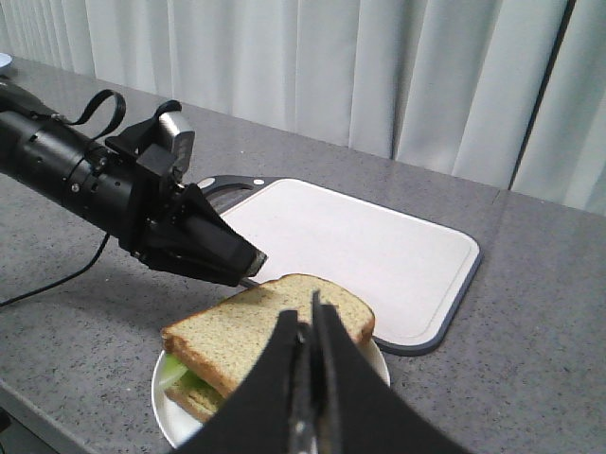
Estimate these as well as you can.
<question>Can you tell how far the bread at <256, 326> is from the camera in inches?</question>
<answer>13.8 inches</answer>
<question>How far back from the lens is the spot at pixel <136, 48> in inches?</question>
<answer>40.2 inches</answer>
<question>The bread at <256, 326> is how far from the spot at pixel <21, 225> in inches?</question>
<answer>14.7 inches</answer>
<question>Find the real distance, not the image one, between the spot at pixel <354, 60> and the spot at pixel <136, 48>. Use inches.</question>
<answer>20.5 inches</answer>
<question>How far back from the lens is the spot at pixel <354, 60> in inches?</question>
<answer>30.5 inches</answer>
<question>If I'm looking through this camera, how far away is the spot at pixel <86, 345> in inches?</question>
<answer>16.0 inches</answer>
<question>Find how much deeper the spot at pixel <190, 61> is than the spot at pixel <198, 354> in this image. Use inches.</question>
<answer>24.9 inches</answer>
